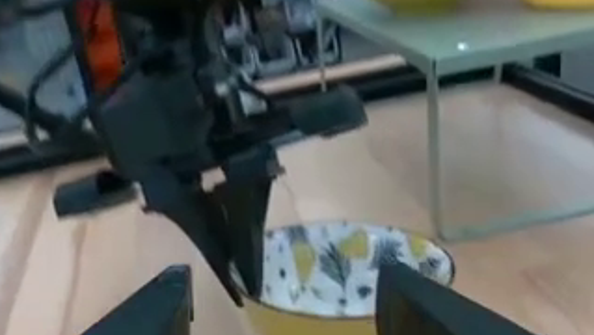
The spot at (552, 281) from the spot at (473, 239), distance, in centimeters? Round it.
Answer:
7
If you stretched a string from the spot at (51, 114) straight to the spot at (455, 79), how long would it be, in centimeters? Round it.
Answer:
49
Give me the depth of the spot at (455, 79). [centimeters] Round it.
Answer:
77
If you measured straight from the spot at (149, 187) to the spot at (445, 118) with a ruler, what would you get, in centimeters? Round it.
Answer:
43
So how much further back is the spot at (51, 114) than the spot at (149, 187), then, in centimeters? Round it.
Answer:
34
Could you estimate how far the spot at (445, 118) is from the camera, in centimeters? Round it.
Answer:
67
